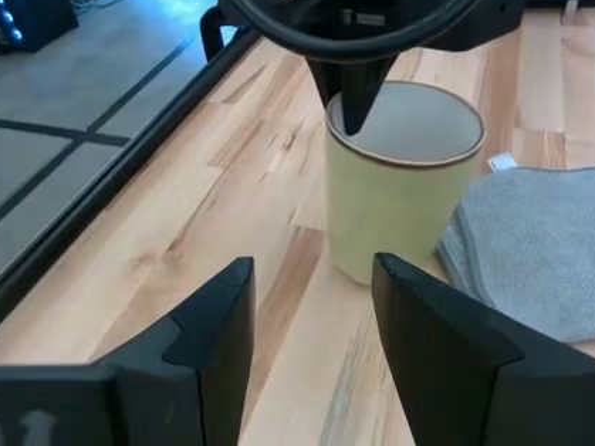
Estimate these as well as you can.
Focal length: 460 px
- claw tip to the cream mug distance: 16.0 cm
